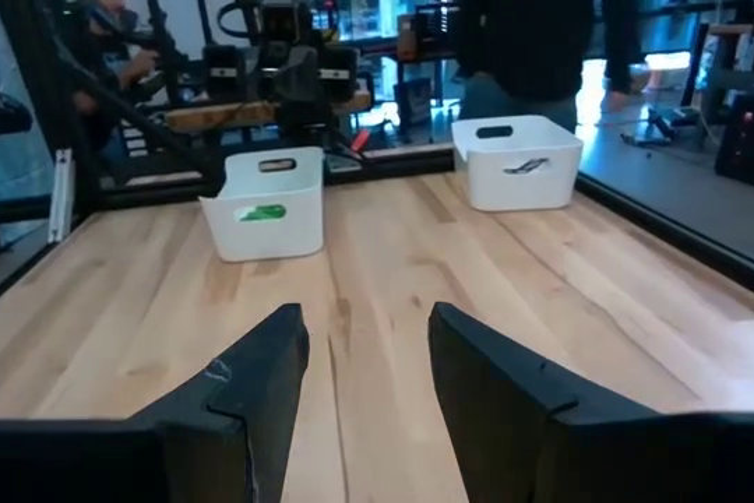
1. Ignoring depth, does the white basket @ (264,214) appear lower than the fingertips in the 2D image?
no
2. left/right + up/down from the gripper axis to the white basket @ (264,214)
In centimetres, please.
8.4 centimetres to the left / 8.4 centimetres down
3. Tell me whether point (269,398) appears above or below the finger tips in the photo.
below
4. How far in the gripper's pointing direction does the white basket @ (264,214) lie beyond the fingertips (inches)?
15.1 inches
